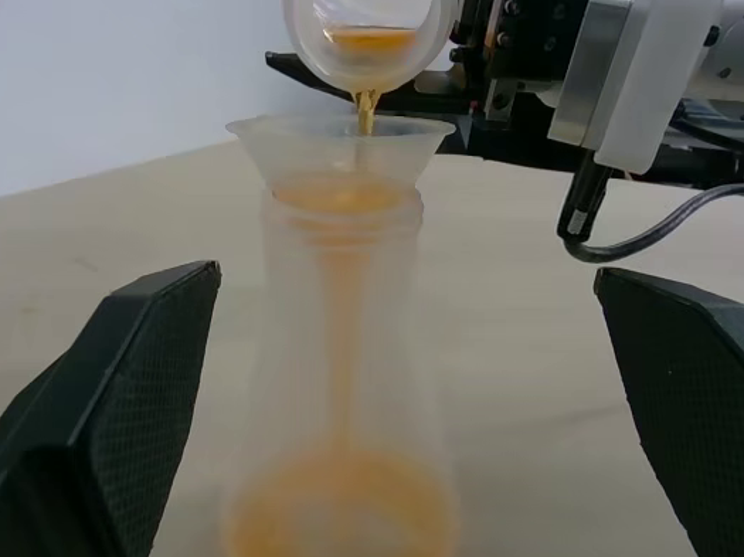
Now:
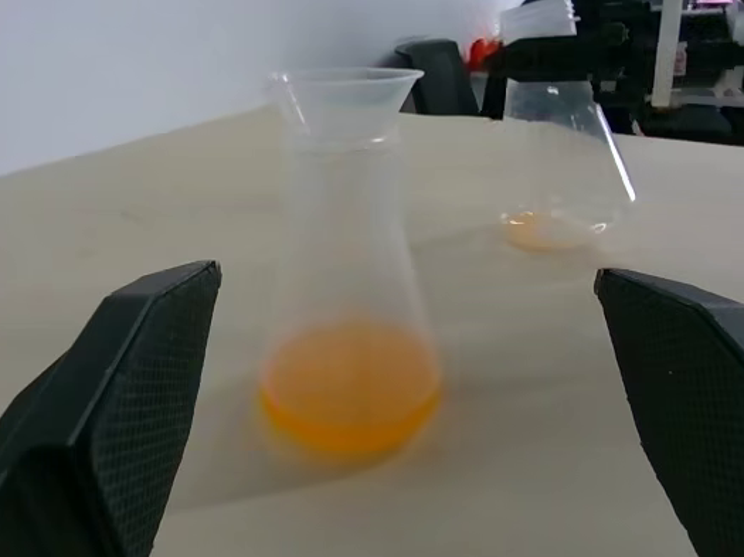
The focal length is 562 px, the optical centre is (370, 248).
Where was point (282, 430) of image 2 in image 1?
out of view
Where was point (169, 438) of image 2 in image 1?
on the gripper
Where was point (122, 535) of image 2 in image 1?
on the gripper
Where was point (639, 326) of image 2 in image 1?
on the gripper
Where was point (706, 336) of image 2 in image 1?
on the gripper
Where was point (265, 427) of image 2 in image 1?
out of view
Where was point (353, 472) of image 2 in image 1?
out of view
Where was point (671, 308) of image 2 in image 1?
on the gripper
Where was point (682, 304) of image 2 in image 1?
on the gripper
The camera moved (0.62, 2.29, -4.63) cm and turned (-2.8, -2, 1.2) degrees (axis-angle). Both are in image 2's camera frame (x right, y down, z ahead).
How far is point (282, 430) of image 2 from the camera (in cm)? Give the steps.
In image 1: out of view, so can't triangulate
Estimated depth ≈ 24.6 cm
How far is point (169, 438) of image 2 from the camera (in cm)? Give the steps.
In image 1: it moves with the camera, so can't triangulate
Estimated depth ≈ 7.5 cm
